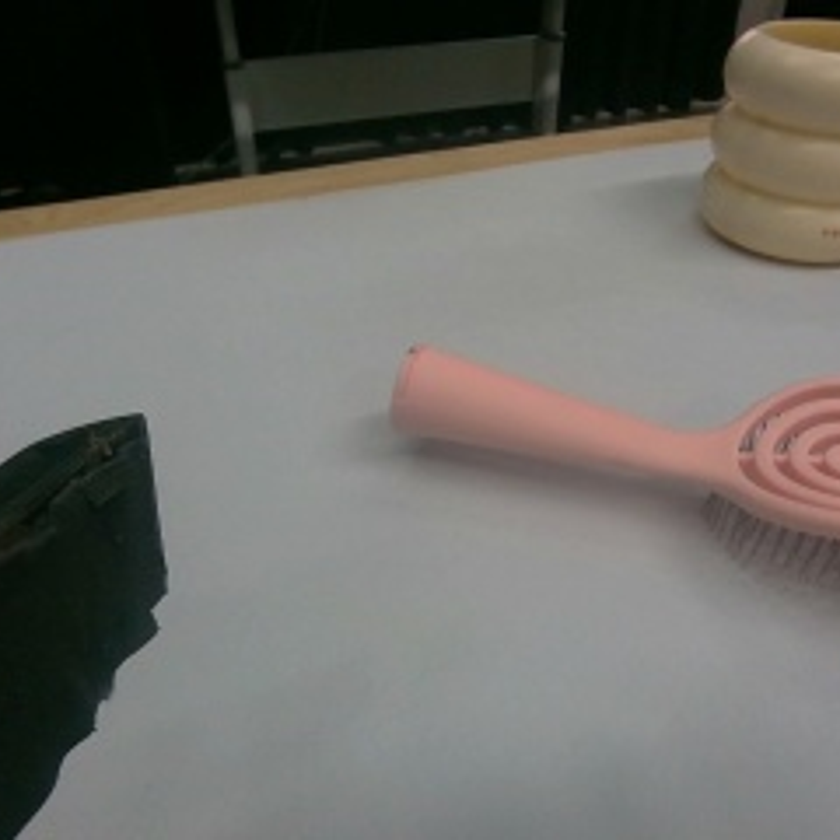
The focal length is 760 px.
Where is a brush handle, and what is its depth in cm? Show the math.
Position in the image: (463, 404)
Edges: (396, 383), (711, 477)
Span in the image = √((711 − 396)² + (477 − 383)²) = 329 px
True span ≈ 10.2 cm
Depth = focal length × true span / span in the image = 760 × 10.2 / 329 = 23.6 cm
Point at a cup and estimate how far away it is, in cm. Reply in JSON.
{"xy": [834, 82], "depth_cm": 33.6}
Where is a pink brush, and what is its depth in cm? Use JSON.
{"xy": [820, 460], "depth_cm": 22.6}
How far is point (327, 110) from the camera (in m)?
1.74
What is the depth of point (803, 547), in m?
0.23
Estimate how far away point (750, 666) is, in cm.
20.4
